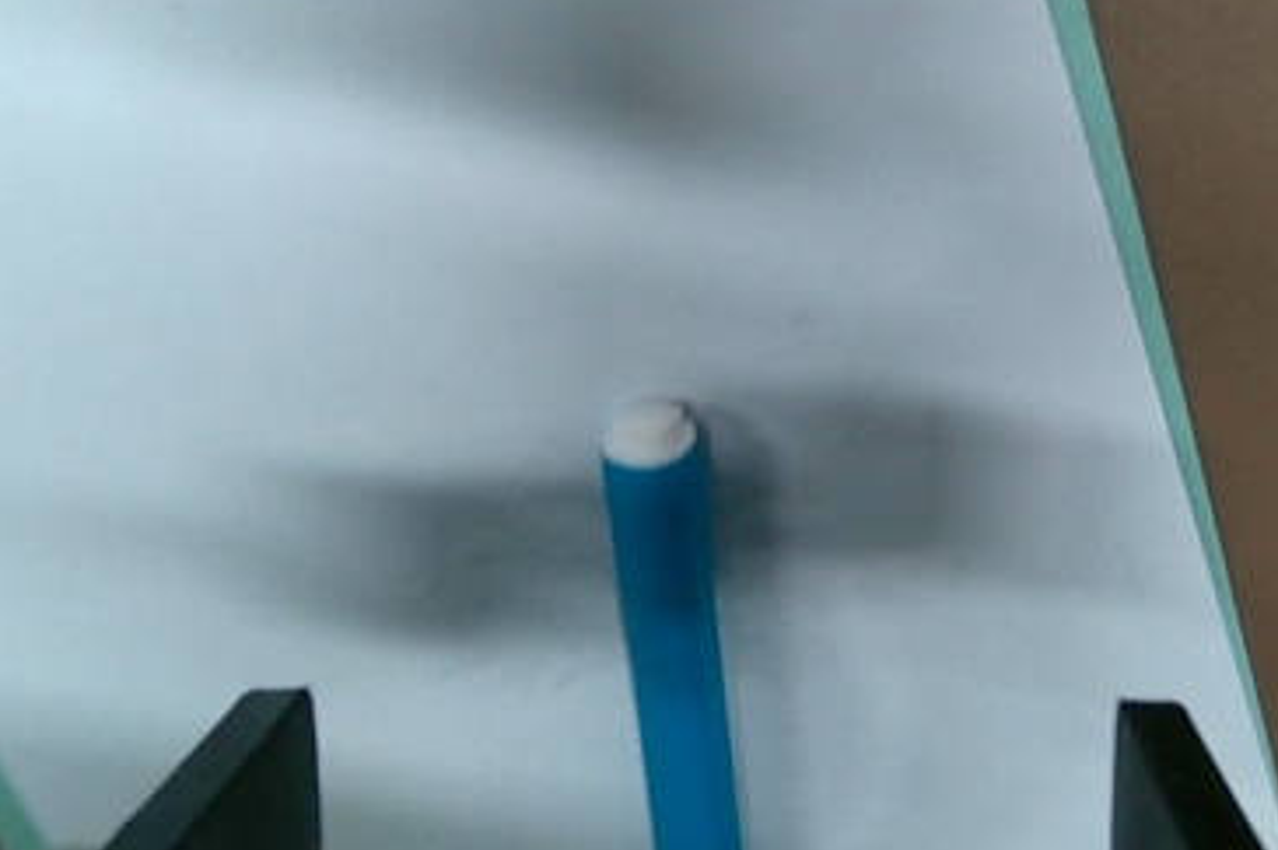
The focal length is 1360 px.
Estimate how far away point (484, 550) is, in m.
0.229
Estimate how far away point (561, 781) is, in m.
0.242
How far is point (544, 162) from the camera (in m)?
0.212
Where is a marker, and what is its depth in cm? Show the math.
Location: (656, 445)
Edge pixels: (643, 742), (730, 733)
Apparent span = sqrt((730 - 643)**2 + (742 - 733)**2) = 87 px
True span ~ 1.5 cm
Depth = focal length * true span / apparent span = 1360 * 1.5 / 87 = 23.4 cm
